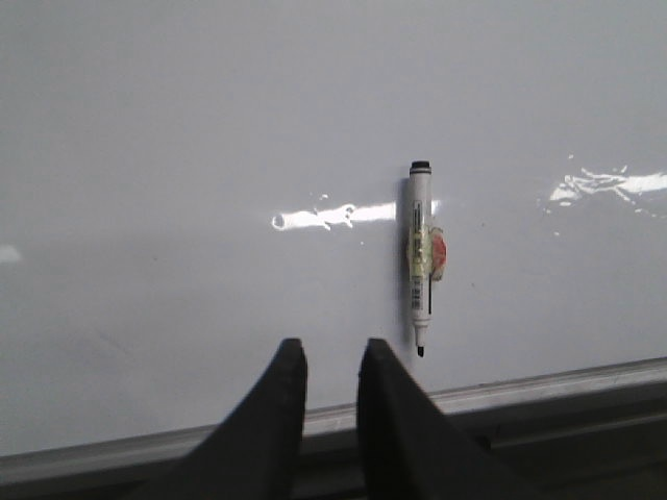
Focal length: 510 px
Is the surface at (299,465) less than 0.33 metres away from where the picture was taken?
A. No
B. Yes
A. No
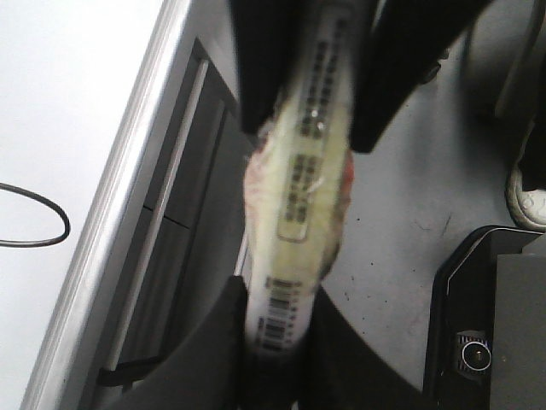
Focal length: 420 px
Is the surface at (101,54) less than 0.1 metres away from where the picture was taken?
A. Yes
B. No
B. No
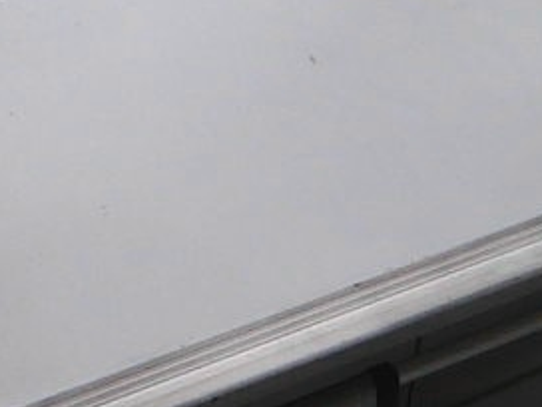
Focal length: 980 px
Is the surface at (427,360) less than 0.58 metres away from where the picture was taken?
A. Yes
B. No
A. Yes
